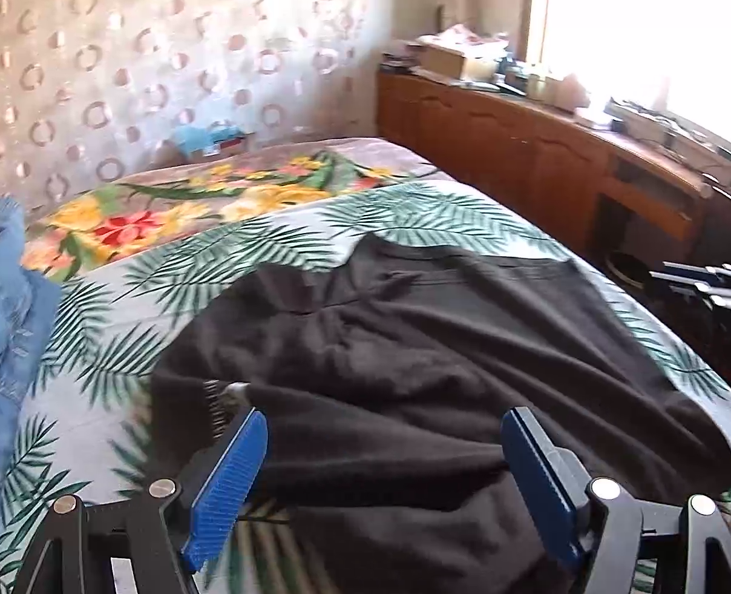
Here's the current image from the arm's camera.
Operator: Please tell me the depth of pixel x=324, y=363 as seen from the camera. A rough figure will do. Don't use digits.
Robot: Twenty centimetres
Operator: Of pixel x=392, y=63 and pixel x=120, y=302, which one is farther from the camera?
Robot: Pixel x=392, y=63
Operator: distance camera pixel x=400, y=397
A rough figure will do. Don't use digits.
Robot: Nineteen centimetres
